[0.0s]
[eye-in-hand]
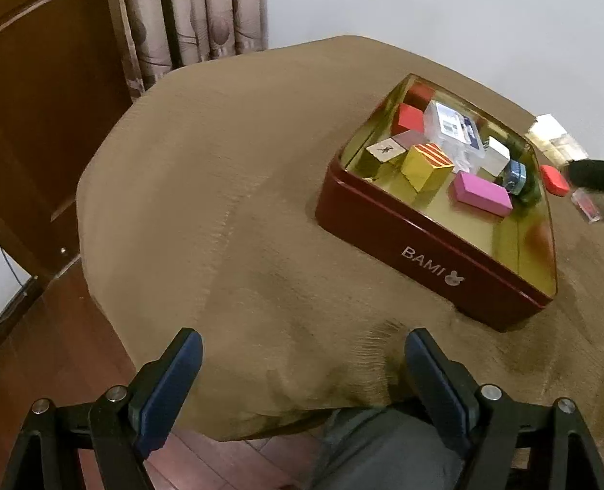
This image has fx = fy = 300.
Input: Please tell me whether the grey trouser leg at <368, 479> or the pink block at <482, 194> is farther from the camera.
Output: The pink block.
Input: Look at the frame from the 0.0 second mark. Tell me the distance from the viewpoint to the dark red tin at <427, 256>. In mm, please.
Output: 171 mm.
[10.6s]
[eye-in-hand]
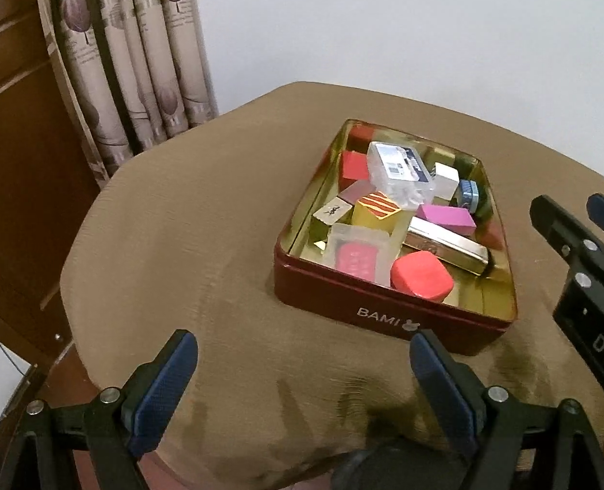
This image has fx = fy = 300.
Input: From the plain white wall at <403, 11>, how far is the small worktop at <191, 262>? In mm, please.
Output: 628 mm.
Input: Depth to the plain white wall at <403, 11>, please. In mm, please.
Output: 456 mm.
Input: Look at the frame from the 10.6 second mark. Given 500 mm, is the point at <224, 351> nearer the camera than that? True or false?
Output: True.
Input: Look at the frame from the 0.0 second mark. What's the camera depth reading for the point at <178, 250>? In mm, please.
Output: 201 mm.
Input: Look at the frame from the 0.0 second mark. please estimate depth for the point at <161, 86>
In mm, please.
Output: 291 mm.
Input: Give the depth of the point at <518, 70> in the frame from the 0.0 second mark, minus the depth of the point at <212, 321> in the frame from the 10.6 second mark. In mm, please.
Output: 226 mm.
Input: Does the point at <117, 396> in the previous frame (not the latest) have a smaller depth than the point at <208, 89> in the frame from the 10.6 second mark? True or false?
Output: True.
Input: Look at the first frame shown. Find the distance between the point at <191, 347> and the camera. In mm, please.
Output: 94 mm.
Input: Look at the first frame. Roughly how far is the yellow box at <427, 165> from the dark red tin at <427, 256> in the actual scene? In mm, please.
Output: 102 mm.
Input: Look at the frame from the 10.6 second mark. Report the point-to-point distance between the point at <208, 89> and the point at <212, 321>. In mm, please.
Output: 840 mm.
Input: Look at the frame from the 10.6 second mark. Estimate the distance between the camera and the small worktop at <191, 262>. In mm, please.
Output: 241 mm.
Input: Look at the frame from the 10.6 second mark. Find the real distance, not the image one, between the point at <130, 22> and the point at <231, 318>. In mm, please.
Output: 778 mm.
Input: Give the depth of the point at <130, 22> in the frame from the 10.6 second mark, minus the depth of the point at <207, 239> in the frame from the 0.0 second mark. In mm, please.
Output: 292 mm.
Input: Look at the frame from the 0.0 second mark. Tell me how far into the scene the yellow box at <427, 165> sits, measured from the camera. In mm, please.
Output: 233 mm.
